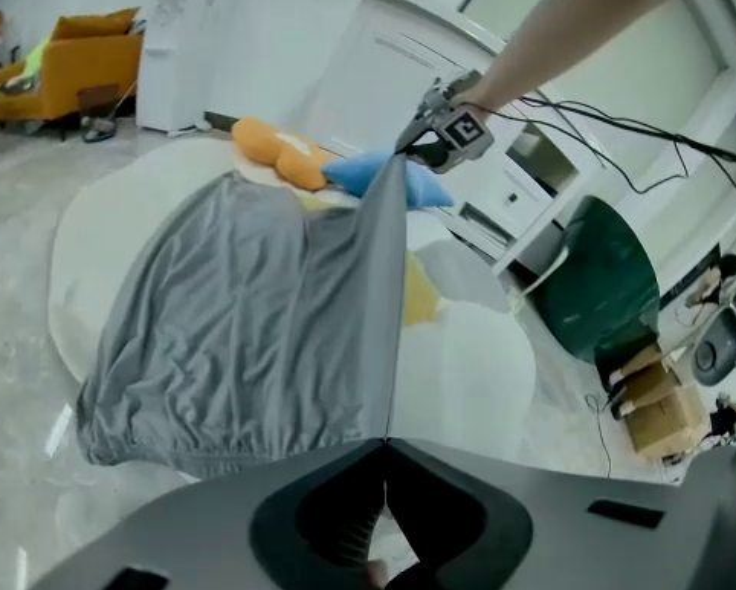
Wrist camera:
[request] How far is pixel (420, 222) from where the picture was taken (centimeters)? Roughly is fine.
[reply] 63
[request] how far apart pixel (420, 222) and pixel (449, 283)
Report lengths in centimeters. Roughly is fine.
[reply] 24
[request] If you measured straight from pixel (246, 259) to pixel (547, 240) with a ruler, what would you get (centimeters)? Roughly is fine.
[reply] 172
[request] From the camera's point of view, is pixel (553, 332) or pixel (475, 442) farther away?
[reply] pixel (553, 332)
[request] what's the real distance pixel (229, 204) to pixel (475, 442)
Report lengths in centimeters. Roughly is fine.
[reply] 45
